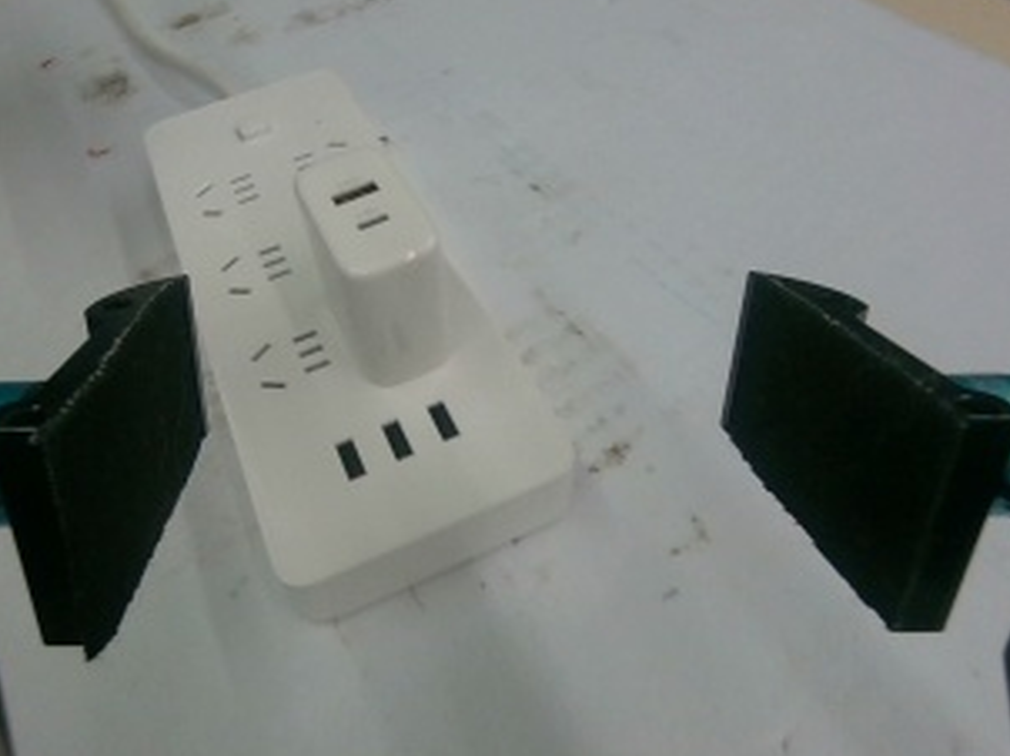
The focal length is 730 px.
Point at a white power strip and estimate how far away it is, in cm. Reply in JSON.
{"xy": [396, 429], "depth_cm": 20.5}
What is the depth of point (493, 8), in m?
0.383
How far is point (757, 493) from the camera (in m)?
0.213
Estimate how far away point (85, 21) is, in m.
0.423
